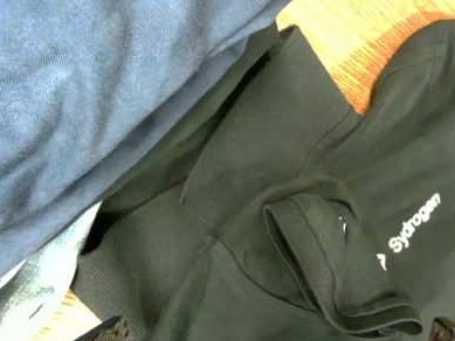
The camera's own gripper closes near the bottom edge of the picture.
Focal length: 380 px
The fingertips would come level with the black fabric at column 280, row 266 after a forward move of 0.113 meters.
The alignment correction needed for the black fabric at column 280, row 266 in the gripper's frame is 0.001 meters to the left and 0.061 meters down.
